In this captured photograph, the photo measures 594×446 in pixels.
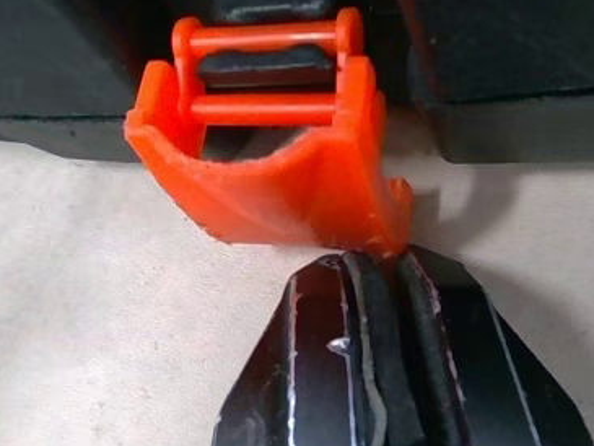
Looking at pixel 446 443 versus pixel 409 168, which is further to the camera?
pixel 409 168

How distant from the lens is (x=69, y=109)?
0.092 m

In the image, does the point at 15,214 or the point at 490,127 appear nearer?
the point at 490,127

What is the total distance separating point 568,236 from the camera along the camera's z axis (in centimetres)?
8.9

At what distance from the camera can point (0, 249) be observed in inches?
5.06

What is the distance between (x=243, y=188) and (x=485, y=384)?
33 mm

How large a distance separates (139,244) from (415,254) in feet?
0.180

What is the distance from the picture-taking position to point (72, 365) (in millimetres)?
114

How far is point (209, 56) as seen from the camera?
74mm

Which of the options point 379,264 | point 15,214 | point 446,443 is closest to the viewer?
point 446,443

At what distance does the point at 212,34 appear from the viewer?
73mm

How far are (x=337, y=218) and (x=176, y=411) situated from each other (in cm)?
4.6

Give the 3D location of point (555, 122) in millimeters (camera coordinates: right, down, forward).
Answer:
(30, -12, 75)

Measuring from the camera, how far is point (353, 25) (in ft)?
0.232

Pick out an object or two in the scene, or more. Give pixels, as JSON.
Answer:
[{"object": "orange latch", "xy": [264, 145]}]

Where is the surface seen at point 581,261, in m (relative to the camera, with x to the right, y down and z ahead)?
(0.039, 0.005, 0.088)

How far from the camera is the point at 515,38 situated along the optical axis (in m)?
0.062

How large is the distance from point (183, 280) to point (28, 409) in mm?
36
